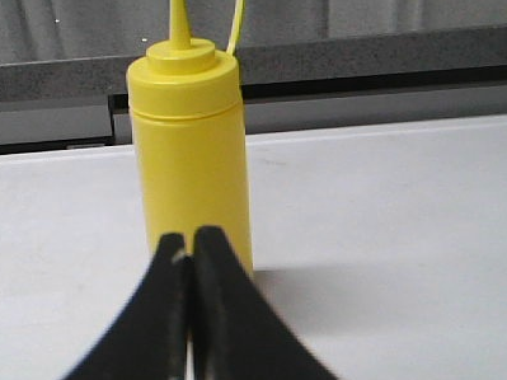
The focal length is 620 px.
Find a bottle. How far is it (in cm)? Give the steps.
Location: (184, 146)
Edge pixels: (128, 109), (242, 111)
Apparent size = √((242 - 128)² + (111 - 109)²) = 114 px
Physical size ≈ 6.1 cm
Distance from the camera = focal length × physical size / apparent size = 620 × 6.1 / 114 = 33.2 cm
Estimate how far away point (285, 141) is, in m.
0.607
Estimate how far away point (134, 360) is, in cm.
7.2
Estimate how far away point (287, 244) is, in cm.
45.2
